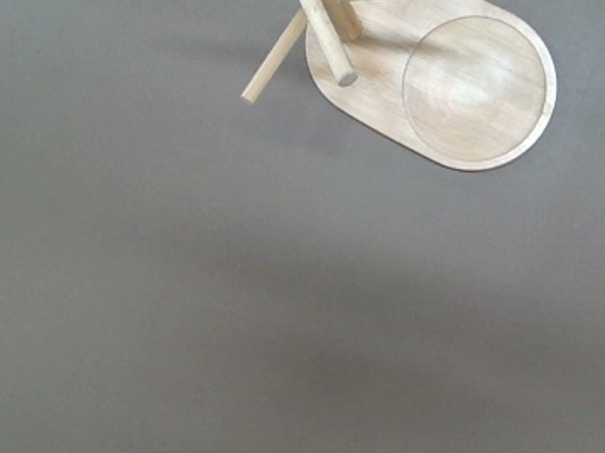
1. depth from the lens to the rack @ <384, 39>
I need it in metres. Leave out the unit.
0.548
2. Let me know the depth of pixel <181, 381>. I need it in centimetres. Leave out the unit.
62.5
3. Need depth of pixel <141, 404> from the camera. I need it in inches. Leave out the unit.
25.0
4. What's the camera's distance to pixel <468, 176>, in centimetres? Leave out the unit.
55.1
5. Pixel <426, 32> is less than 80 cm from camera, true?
Yes
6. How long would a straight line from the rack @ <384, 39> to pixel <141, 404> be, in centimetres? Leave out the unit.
40.3
